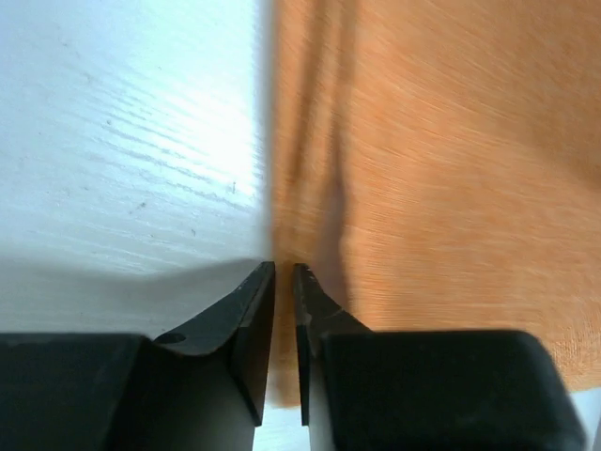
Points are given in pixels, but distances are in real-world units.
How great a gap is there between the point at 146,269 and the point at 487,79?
169 millimetres

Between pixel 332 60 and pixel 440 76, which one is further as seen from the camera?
pixel 440 76

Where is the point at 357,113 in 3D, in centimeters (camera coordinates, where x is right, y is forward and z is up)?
(2.2, 14.8, 4.7)

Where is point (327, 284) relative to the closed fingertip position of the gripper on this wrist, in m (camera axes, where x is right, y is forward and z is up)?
(0.016, 0.005, -0.006)

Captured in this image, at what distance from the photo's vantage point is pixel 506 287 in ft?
0.688

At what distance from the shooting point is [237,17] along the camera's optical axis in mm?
121

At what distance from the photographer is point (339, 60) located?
0.141 metres

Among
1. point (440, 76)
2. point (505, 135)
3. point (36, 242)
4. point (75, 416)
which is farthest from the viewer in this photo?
point (505, 135)

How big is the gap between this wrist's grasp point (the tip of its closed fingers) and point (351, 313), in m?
0.037

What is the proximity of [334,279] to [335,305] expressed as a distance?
0.191 feet

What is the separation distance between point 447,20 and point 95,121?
0.144 m

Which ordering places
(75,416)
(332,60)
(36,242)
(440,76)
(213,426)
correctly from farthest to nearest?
1. (440,76)
2. (332,60)
3. (36,242)
4. (213,426)
5. (75,416)

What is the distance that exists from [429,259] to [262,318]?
0.349ft

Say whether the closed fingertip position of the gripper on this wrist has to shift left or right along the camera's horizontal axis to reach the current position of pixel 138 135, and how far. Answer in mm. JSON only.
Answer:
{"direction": "left", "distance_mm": 46}

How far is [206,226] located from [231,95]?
0.154 ft

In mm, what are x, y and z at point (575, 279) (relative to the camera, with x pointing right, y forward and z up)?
(173, 231, -31)

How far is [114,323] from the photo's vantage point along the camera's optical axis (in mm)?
121

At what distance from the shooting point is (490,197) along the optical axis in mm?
188

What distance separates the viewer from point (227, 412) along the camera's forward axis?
64 mm

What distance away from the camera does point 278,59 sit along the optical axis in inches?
5.14

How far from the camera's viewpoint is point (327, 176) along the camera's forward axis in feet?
0.481

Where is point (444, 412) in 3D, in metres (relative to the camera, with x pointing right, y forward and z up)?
(0.012, 0.030, -0.015)

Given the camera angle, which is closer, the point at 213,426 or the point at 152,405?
the point at 152,405

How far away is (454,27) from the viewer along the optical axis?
6.18 inches

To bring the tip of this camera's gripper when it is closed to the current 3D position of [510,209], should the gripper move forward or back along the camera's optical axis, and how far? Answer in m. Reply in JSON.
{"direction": "forward", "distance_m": 0.047}

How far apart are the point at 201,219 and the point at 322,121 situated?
59mm

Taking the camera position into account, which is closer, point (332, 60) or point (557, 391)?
point (557, 391)
